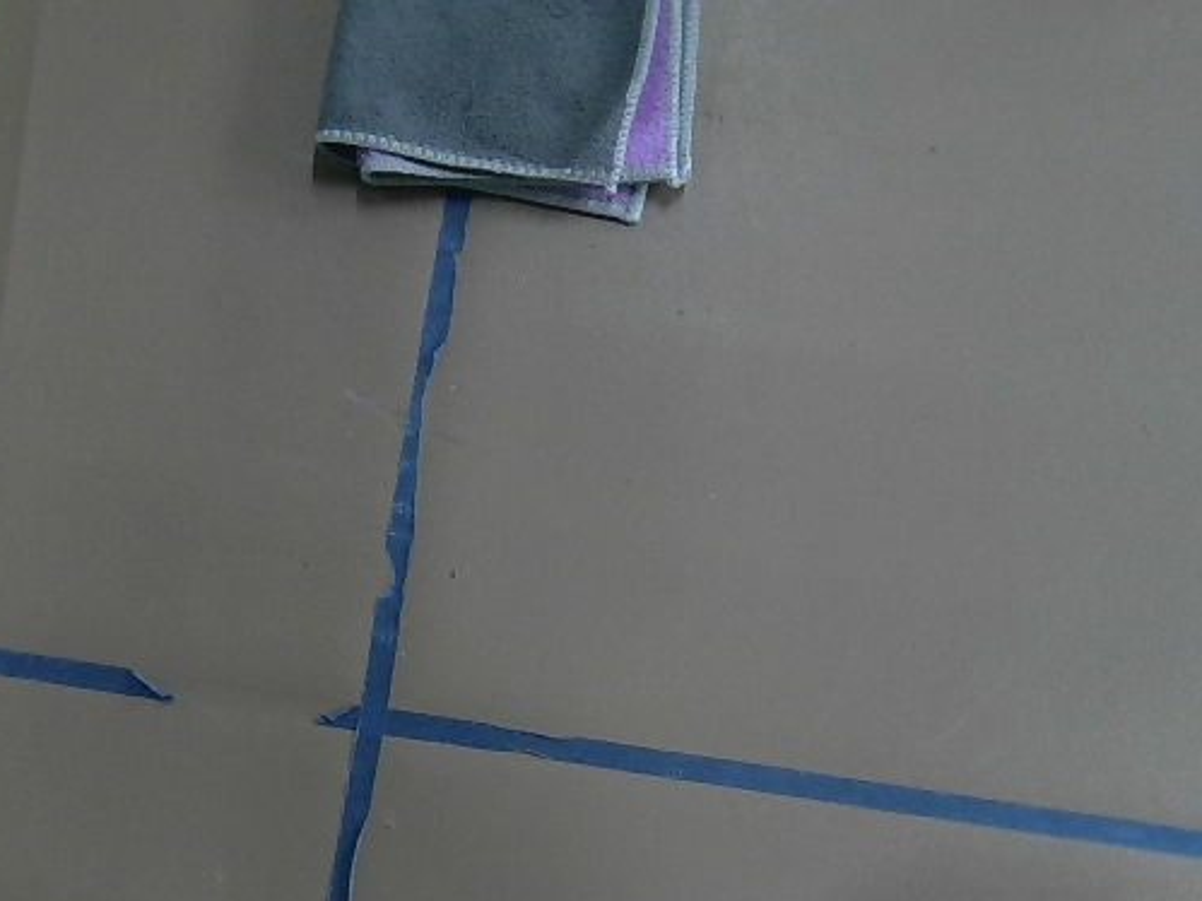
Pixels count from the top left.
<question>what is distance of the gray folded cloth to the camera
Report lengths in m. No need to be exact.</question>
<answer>0.41m</answer>
